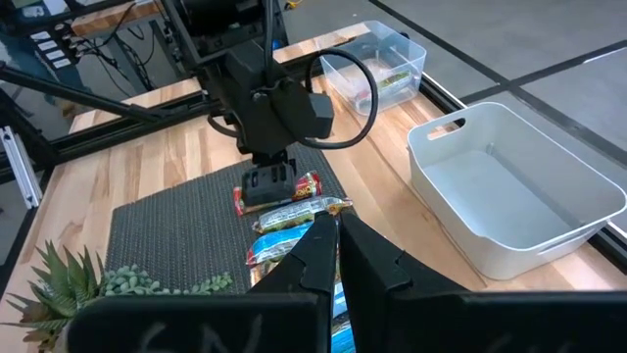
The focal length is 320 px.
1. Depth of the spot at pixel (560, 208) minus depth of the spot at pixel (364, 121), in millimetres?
Approximately -195 mm.
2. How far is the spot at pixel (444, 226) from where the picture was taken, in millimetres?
Approximately 394 mm.
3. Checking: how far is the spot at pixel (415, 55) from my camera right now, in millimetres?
Approximately 560 mm.
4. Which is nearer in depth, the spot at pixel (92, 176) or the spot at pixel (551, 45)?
The spot at pixel (92, 176).
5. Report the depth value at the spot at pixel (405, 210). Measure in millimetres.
Approximately 425 mm.
